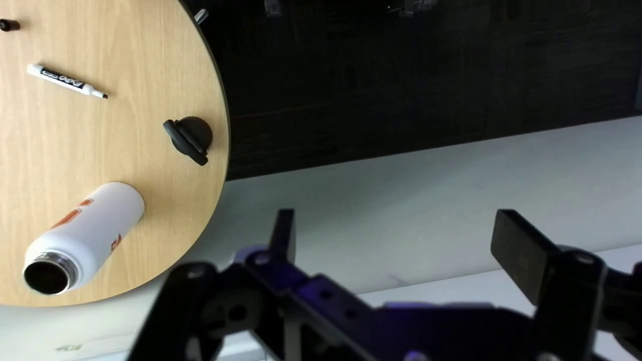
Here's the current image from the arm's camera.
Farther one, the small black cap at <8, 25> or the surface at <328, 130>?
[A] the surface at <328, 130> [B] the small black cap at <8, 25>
A
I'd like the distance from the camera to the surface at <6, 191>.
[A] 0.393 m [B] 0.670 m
B
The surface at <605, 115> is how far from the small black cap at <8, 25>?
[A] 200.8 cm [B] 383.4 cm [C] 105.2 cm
A
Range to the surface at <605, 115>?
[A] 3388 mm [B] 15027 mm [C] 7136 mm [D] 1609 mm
D
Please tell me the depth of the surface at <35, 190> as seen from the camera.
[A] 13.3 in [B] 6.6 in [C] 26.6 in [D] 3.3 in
C
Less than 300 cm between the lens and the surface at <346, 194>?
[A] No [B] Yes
B
